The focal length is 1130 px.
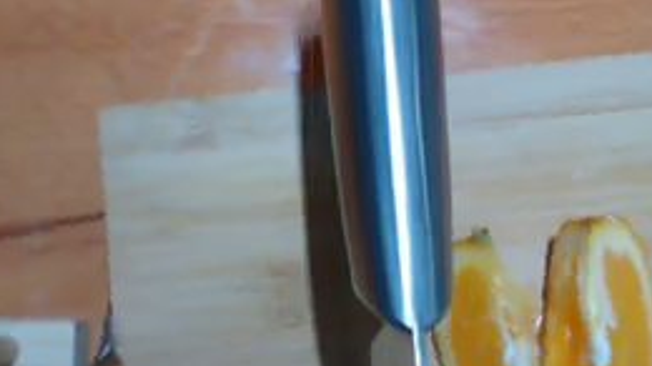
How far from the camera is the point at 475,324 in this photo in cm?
31.7

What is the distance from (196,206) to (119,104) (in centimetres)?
4.8

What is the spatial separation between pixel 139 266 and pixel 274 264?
0.136 feet

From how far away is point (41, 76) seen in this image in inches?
14.48

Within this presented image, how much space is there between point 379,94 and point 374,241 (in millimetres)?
27

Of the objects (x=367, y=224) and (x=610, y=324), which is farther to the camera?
(x=610, y=324)

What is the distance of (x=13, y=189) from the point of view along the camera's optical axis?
1.187ft

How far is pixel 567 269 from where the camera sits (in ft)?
1.051

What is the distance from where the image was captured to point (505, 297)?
0.314m

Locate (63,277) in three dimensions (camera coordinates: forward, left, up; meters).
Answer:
(0.358, 0.084, -0.030)

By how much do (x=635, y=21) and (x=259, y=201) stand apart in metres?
0.133

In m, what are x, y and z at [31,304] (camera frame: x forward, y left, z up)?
(0.356, 0.095, -0.039)

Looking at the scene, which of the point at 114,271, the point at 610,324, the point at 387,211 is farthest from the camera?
the point at 114,271

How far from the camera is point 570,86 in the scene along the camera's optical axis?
0.352 m

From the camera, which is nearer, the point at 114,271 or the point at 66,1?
the point at 114,271

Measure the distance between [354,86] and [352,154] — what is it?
0.040ft

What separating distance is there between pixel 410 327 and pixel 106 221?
0.166 meters

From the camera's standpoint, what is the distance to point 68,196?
14.25 inches

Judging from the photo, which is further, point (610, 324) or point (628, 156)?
point (628, 156)

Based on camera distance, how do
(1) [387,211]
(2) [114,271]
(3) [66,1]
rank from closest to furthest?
(1) [387,211] → (2) [114,271] → (3) [66,1]

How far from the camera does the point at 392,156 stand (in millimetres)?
205

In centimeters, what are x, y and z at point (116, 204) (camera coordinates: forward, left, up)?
(34.5, 6.4, -0.6)

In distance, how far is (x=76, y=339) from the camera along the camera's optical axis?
0.340 m
